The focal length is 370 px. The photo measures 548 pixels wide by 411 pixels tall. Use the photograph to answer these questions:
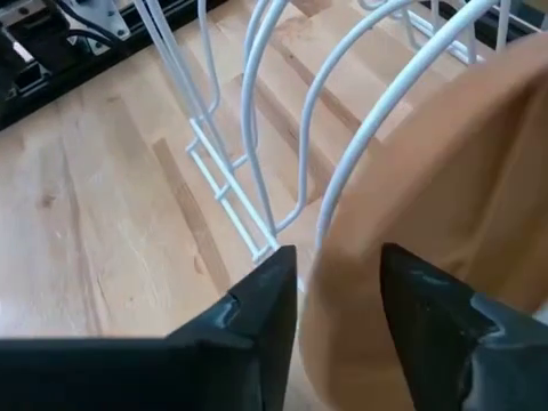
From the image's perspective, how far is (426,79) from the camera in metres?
0.339

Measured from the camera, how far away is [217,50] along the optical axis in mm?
456

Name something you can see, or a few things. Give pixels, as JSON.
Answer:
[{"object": "brown wooden plate", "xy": [475, 171]}]

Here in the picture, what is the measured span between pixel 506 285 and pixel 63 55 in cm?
52.7

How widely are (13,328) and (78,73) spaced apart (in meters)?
0.318

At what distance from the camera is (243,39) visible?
453 millimetres

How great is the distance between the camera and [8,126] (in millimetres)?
501

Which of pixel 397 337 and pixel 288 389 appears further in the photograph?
pixel 288 389

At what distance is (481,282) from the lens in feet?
0.544

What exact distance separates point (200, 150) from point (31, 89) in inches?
10.67

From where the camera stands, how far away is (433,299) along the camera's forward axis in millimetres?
70

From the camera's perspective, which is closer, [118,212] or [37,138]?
[118,212]

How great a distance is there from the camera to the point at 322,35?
1.353 feet

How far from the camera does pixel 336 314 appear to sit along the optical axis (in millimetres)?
108

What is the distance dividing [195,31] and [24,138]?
0.827 feet

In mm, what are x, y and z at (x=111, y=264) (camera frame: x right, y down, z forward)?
(-143, 52, 339)

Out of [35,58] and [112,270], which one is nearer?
[112,270]

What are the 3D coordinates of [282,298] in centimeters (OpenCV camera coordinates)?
(0.2, 1.9, 7.6)
